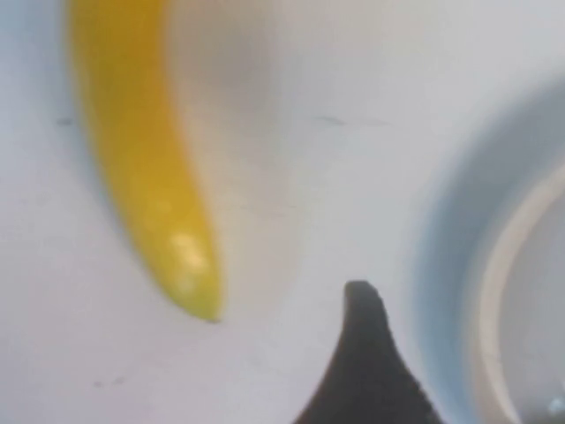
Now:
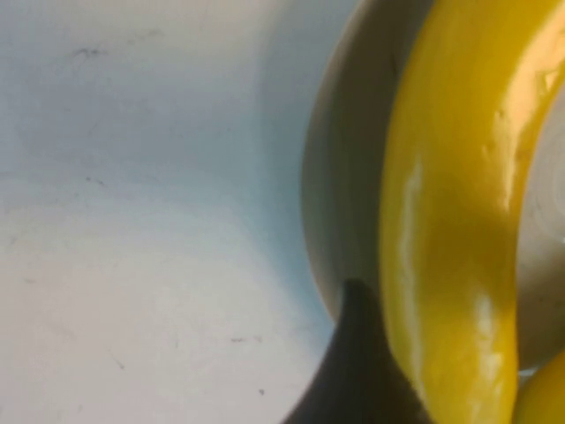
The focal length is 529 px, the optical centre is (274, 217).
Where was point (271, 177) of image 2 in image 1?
[431, 261]
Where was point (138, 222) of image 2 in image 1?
[313, 258]
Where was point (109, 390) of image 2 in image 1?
[222, 386]
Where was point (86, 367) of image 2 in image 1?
[215, 360]
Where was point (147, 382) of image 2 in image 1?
[257, 391]
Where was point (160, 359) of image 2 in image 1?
[276, 374]
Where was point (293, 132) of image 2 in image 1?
[462, 233]
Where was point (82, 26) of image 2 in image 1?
[343, 110]
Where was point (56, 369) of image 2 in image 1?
[189, 353]
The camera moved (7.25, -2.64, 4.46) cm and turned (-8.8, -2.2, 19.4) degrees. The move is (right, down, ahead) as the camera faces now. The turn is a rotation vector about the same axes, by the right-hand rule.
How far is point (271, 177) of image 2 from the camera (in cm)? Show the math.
Match in image 1: (431, 261)
Lens distortion: small
Corrected for the turn = (431, 261) rotated by (8.8, 2.2, -19.4) degrees = (446, 122)
Parallax in x = 446 - 271 = 175 px
Pixels from centre = 446 - 274 = 172 px
Depth = (focal length · move right - pixels from centre · move ahead) / parallax = (529 · 7.25 - 172 · 4.46) / 175 = (3835.25 - 767.12) / 175 = 3068.13 / 175 = 17.5 cm
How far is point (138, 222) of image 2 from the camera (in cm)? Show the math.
Match in image 1: (313, 258)
Lens distortion: small
Corrected for the turn = (313, 258) rotated by (8.8, 2.2, -19.4) degrees = (331, 159)
Parallax in x = 331 - 138 = 193 px
Pixels from centre = 331 - 274 = 57 px
Depth = (focal length · move right - pixels from centre · move ahead) / parallax = (529 · 7.25 - 57 · 4.46) / 193 = (3835.25 - 254.22) / 193 = 3581.03 / 193 = 18.6 cm
